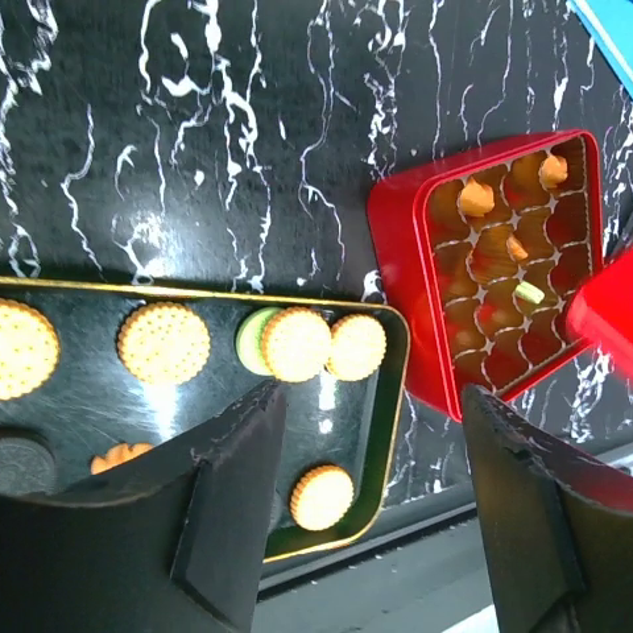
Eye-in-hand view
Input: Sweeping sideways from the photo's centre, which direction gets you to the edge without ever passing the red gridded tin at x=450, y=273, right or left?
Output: left
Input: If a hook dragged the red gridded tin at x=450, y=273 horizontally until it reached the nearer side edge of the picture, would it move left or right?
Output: right
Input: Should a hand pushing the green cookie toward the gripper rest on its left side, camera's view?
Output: yes
